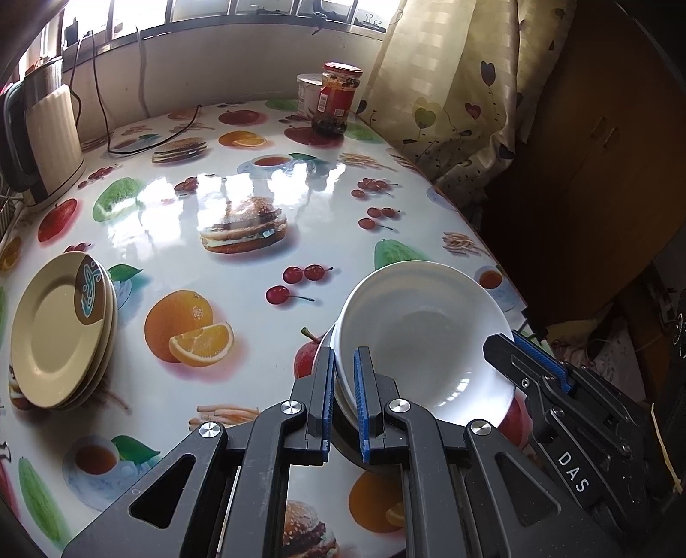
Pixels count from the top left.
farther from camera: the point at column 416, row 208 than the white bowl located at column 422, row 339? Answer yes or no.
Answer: Yes
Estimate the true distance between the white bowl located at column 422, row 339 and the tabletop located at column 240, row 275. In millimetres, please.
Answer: 163
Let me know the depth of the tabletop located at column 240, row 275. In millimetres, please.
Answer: 226
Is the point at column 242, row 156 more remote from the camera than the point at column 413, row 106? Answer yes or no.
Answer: No
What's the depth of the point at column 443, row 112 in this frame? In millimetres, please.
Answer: 481
